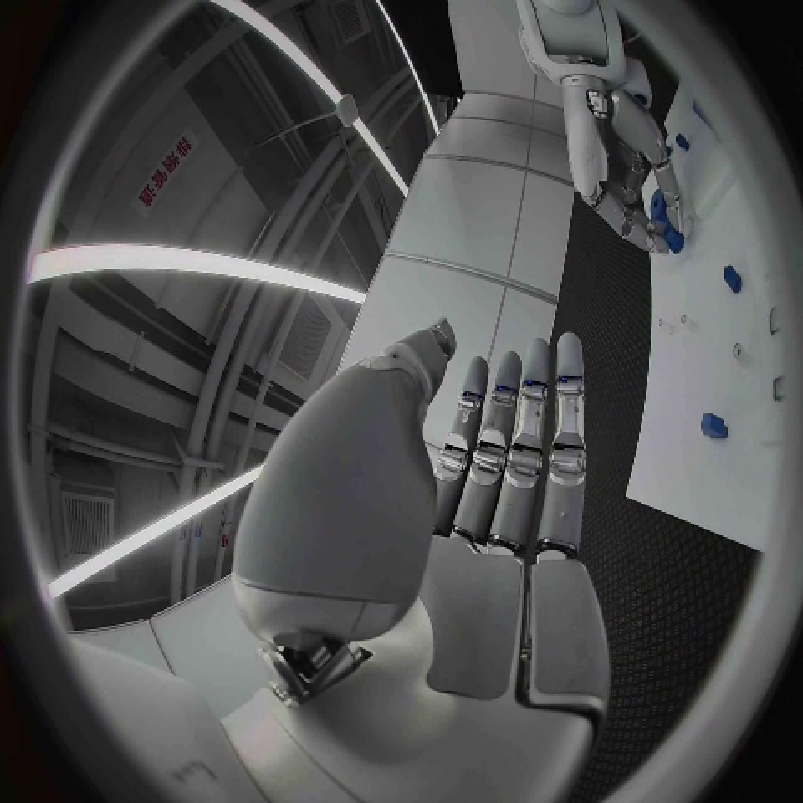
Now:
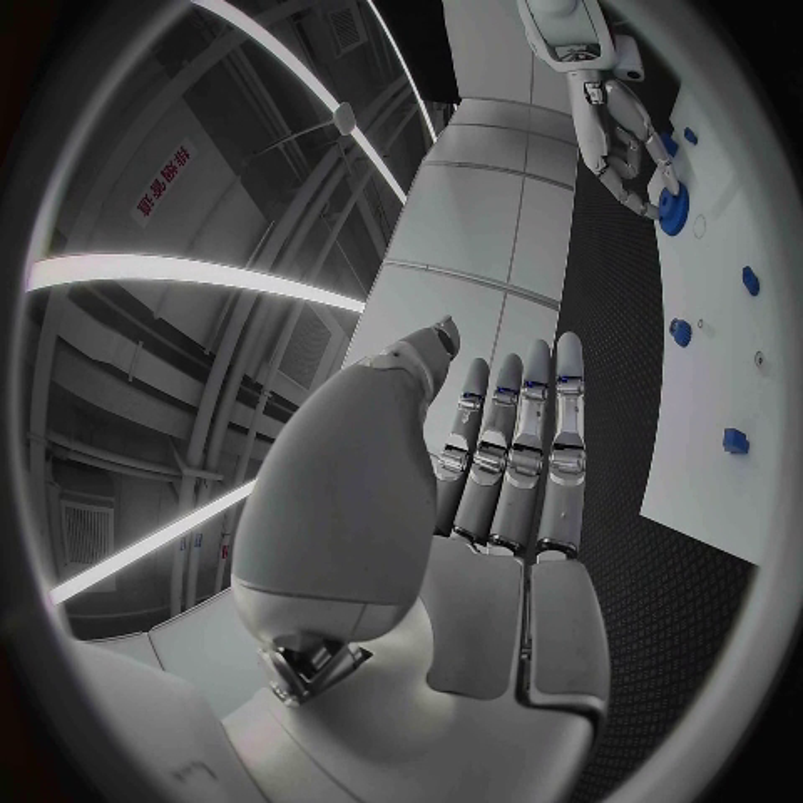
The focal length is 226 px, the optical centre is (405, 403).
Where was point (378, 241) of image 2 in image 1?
[379, 233]
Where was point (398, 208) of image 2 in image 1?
[400, 200]
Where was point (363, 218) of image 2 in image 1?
[365, 209]
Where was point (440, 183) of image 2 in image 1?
[442, 175]
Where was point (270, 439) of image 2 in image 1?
[269, 428]
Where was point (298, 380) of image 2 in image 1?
[298, 370]
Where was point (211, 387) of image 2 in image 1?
[212, 377]
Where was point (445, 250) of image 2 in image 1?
[446, 243]
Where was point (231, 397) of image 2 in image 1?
[232, 387]
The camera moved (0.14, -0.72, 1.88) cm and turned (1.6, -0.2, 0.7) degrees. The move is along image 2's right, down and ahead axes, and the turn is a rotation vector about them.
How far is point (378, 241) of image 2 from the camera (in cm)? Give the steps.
Match in image 1: (379, 233)
Lens distortion: too large to triangulate
Estimated depth ≈ 326.4 cm
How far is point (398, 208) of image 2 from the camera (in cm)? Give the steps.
Match in image 1: (400, 200)
Lens distortion: too large to triangulate
Estimated depth ≈ 344.0 cm
